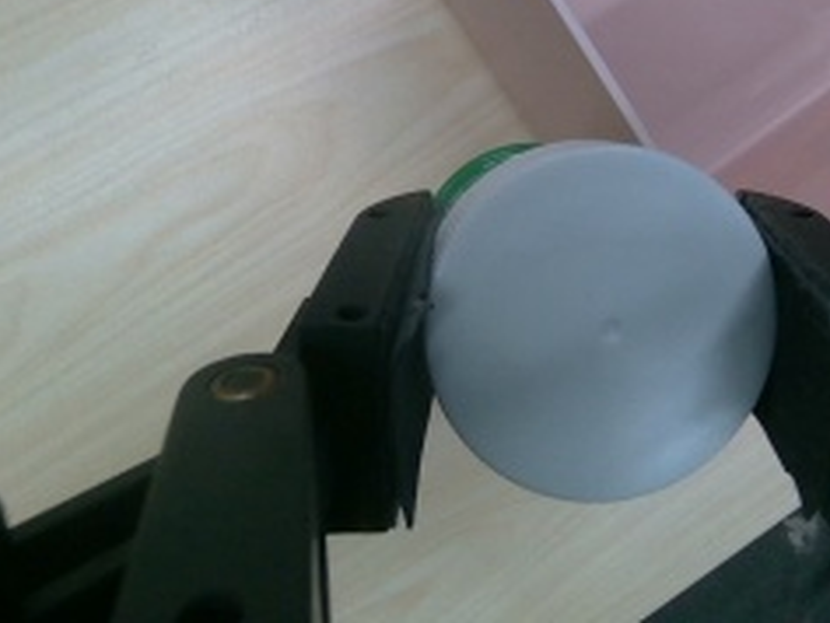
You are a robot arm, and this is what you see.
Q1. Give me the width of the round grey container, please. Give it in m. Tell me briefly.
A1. In reality, the round grey container is 0.039 metres wide.

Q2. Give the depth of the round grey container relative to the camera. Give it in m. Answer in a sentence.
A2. The picture puts the round grey container at a depth of 0.084 metres.

